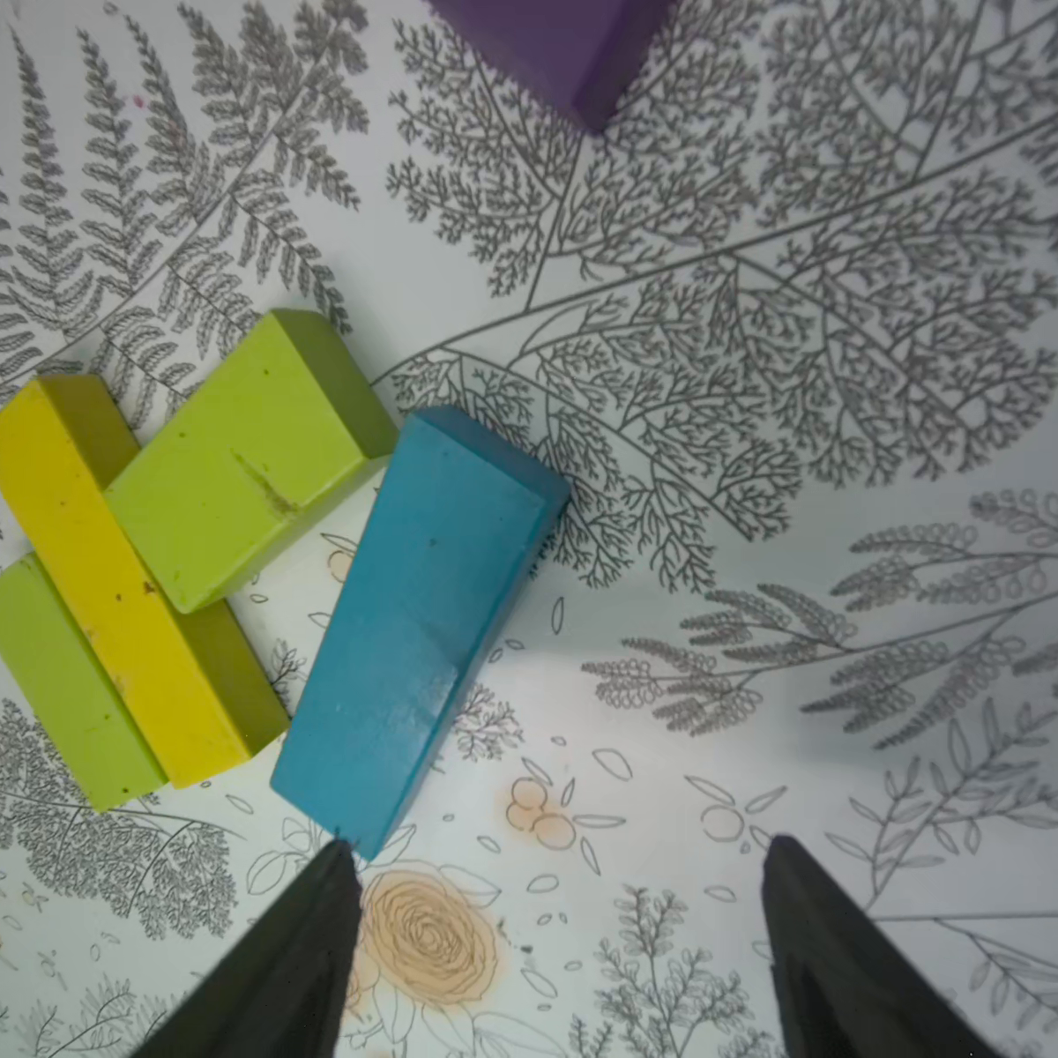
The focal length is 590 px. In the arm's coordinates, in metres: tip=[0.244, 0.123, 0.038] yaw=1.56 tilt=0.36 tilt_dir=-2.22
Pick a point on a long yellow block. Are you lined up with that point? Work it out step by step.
Long yellow block: pixel (59, 446)
Spot straight below the gripper: (598, 756)
Offset right in the picture: about -0.117 m
Offset up in the picture: about 0.057 m
Picture right, in the arm's axes = (cos(yaw), sin(yaw)) = (cos(1.56), sin(1.56)) = (0.011, 1.000)
Picture up, in the arm's axes = (-sin(yaw), cos(yaw)) = (-1.000, 0.011)
Move = offset right * picture right + offset up * picture up = -0.117 * (0.011, 1.000) + 0.057 * (-1.000, 0.011) = (-0.058, -0.116) m
Goal = tip + move = (0.244, 0.123) + (-0.058, -0.116) = (0.186, 0.007) m
Distance to move = sqrt((-0.058)^2 + (-0.116)^2) = 0.130 m
Lined up (within 0.02 m)? 0.130 >= 0.02, so no
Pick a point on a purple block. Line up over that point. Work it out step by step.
Purple block: pixel (570, 46)
Spot straight below the gripper: (598, 756)
Offset right in the picture: about -0.003 m
Offset up in the picture: about 0.113 m
Picture right, in the arm's axes = (cos(yaw), sin(yaw)) = (cos(1.56), sin(1.56)) = (0.011, 1.000)
Picture up, in the arm's axes = (-sin(yaw), cos(yaw)) = (-1.000, 0.011)
Move = offset right * picture right + offset up * picture up = -0.003 * (0.011, 1.000) + 0.113 * (-1.000, 0.011) = (-0.113, -0.002) m
Goal = tip + move = (0.244, 0.123) + (-0.113, -0.002) = (0.131, 0.121) m
Distance to move = sqrt((-0.113)^2 + (-0.002)^2) = 0.113 m
Already lined up (within 0.02 m)? 0.113 >= 0.02, so no
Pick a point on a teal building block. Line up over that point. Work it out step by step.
Teal building block: pixel (470, 501)
Spot straight below the gripper: (598, 756)
Offset right in the picture: about -0.022 m
Offset up in the picture: about 0.052 m
Picture right, in the arm's axes = (cos(yaw), sin(yaw)) = (cos(1.56), sin(1.56)) = (0.011, 1.000)
Picture up, in the arm's axes = (-sin(yaw), cos(yaw)) = (-1.000, 0.011)
Move = offset right * picture right + offset up * picture up = -0.022 * (0.011, 1.000) + 0.052 * (-1.000, 0.011) = (-0.052, -0.021) m
Goal = tip + move = (0.244, 0.123) + (-0.052, -0.021) = (0.192, 0.102) m
Distance to move = sqrt((-0.052)^2 + (-0.021)^2) = 0.056 m
Already lined up (within 0.02 m)? 0.056 >= 0.02, so no
